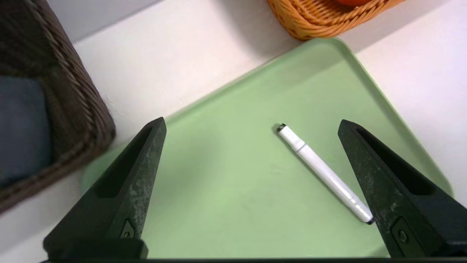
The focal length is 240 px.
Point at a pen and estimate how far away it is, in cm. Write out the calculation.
Location: (321, 171)
Edges: (279, 125), (372, 222)
Size in pixels = sqrt((372 - 279)^2 + (222 - 125)^2) = 134 px
Actual size ≈ 15.4 cm
Distance = focal length * actual size / size in pixels = 240 * 15.4 / 134 = 27.6 cm
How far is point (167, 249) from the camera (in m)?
0.270
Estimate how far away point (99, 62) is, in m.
0.319
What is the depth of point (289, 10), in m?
0.234
